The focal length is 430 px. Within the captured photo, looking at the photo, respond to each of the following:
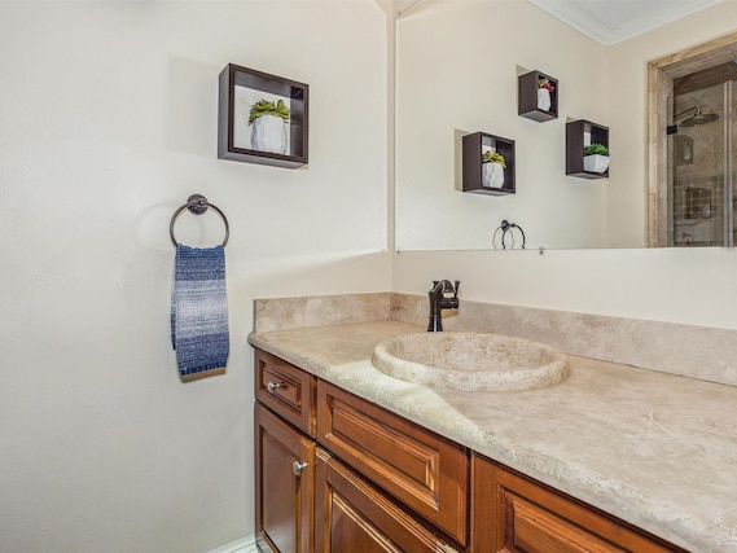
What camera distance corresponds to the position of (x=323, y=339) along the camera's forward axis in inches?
52.6

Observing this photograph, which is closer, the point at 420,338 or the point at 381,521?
the point at 381,521

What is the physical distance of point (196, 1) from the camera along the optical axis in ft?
4.42

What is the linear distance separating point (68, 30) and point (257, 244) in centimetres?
75

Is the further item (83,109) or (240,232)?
(240,232)

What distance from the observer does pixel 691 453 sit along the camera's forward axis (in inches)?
22.4

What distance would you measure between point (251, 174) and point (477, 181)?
76 cm

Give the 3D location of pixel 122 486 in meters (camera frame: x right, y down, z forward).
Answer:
(-0.71, 0.60, 1.26)

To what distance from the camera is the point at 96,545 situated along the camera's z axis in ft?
4.03

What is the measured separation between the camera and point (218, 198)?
1.39 meters

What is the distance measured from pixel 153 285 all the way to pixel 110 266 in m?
0.12

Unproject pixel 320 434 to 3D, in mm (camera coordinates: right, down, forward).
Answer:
(-119, 393, 1082)

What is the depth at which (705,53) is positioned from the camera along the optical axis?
3.04 ft

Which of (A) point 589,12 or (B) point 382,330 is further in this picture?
(B) point 382,330

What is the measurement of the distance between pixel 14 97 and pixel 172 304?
2.12 feet

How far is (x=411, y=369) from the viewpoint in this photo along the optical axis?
0.89m

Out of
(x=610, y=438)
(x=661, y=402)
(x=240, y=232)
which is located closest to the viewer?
(x=610, y=438)

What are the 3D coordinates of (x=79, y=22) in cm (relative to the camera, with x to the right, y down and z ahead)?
(-78, -68, 118)

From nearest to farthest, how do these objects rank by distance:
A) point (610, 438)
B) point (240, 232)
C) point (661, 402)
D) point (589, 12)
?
point (610, 438)
point (661, 402)
point (589, 12)
point (240, 232)

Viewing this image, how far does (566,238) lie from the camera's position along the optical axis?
1.19m

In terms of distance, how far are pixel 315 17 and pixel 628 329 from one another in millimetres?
1456

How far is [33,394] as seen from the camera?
1.14 meters

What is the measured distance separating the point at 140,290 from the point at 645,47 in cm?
147
